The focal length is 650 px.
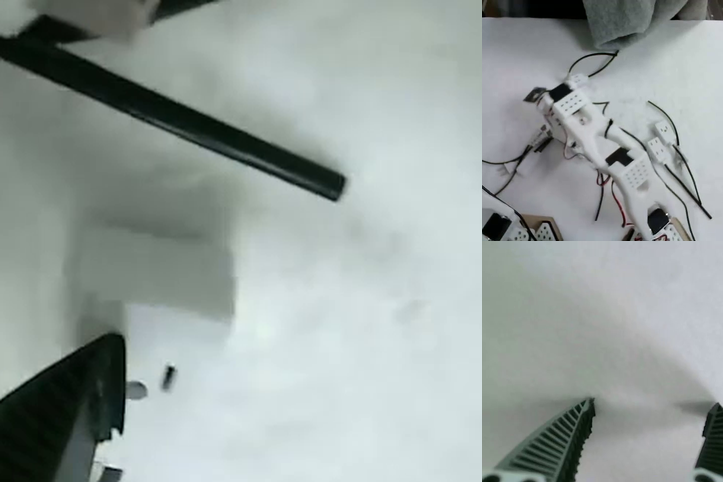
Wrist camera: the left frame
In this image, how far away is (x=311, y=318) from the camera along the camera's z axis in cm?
14.6

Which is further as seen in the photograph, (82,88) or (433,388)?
(433,388)

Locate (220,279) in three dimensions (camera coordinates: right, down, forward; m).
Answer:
(-0.004, 0.008, 0.139)

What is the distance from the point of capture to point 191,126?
0.119 metres

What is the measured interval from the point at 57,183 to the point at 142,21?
0.117 ft

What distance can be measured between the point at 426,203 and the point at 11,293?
8.9 cm

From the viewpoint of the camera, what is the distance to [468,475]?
0.171 m

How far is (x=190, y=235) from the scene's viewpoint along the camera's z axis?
0.447 ft

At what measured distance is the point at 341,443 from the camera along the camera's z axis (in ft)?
0.547

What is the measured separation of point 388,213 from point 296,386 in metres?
0.050

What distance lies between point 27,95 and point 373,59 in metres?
0.061

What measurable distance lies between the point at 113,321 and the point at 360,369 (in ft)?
0.191

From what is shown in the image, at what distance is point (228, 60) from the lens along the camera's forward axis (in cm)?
11.6

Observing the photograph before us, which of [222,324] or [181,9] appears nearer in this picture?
[181,9]

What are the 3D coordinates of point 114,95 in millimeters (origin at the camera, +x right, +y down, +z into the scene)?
(-22, -25, 114)

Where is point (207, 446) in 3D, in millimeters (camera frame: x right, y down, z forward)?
(-9, 53, 168)

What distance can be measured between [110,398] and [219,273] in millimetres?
35

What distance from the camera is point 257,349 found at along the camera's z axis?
0.151 meters

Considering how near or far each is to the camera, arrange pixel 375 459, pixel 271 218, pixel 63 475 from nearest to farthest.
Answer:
pixel 63 475 → pixel 271 218 → pixel 375 459

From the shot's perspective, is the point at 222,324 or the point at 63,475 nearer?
the point at 63,475

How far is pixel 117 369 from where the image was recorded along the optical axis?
13.0 centimetres

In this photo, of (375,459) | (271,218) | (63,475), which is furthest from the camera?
(375,459)

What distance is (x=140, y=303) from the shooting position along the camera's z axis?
0.451 feet
